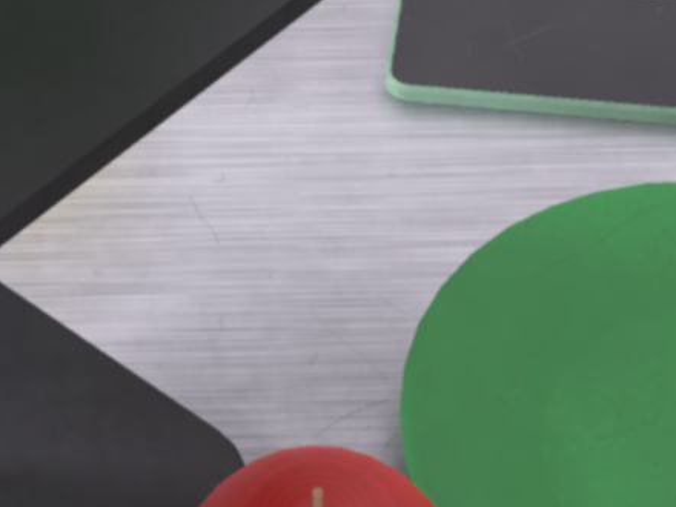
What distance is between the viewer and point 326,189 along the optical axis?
23.39 inches

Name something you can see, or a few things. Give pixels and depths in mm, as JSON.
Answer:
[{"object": "phone", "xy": [586, 54], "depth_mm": 637}]

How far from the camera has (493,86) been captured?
2.043ft

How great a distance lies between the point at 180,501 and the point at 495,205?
0.175 meters

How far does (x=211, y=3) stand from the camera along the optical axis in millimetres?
490

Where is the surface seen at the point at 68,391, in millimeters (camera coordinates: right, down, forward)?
(-87, 44, 515)

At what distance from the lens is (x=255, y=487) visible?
420 millimetres

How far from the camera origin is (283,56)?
64.7 centimetres

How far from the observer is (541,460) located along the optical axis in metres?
0.506

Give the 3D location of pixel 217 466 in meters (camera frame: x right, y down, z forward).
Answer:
(-0.037, 0.066, 0.495)

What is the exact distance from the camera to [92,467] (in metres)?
0.494

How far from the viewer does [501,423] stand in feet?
1.671
